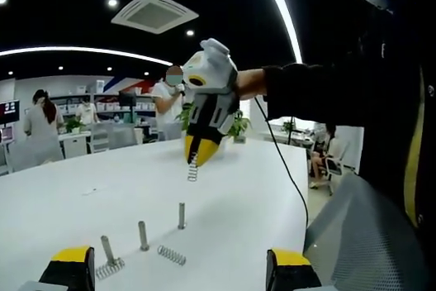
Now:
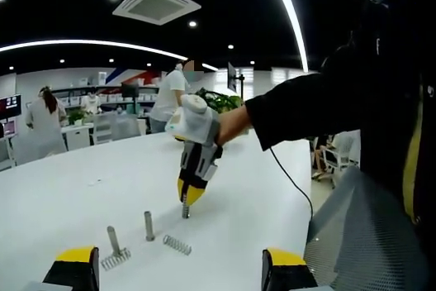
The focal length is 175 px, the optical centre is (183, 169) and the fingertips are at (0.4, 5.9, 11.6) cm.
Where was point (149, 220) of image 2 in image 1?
[143, 230]
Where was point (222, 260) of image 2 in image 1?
[218, 271]
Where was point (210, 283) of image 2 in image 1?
out of view
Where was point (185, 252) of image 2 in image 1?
[179, 263]
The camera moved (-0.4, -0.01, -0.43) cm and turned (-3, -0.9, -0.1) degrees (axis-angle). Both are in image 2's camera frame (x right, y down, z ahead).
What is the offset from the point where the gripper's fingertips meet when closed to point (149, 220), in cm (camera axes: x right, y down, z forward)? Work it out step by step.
Same point in image 1: (143, 230)
Lens distortion: small
Corrected for the turn = (143, 230) rotated by (3, 0.9, 0.1) degrees = (146, 220)
Shift in x = 146 - 149 = -3 px, too small to triangulate
Depth ~ 28.2 cm
Right of the camera ~ -5.8 cm
Down from the camera ~ 8.5 cm
From the fingertips = (right, down, depth) - fingertips = (-5.8, 8.5, 28.2) - (0.4, 5.9, 11.6) = (-6.2, 2.6, 16.6) cm
Between the fingers? no
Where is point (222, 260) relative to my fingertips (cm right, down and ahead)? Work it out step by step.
Same point in image 1: (218, 271)
Lens distortion: too large to triangulate
Depth ~ 25.1 cm
Right of the camera ~ 6.3 cm
Down from the camera ~ 14.7 cm
From the fingertips = (right, down, depth) - fingertips = (6.3, 14.7, 25.1) - (0.4, 5.9, 11.6) = (5.9, 8.8, 13.5) cm
Between the fingers? no
